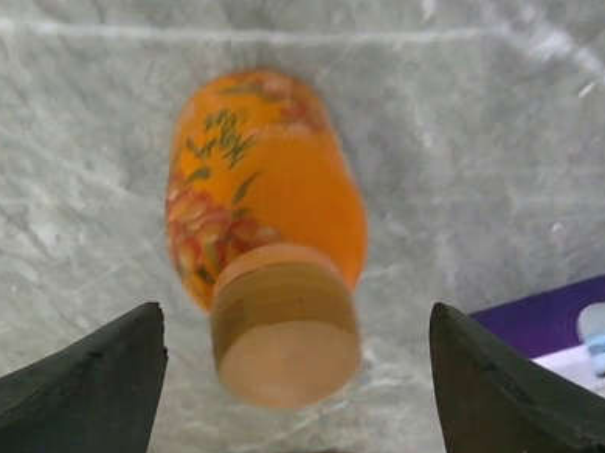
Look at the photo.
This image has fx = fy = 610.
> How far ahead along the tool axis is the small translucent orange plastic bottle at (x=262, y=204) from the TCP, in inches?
1.4 in
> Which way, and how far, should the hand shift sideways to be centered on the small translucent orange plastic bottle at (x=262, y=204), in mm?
left: 10 mm
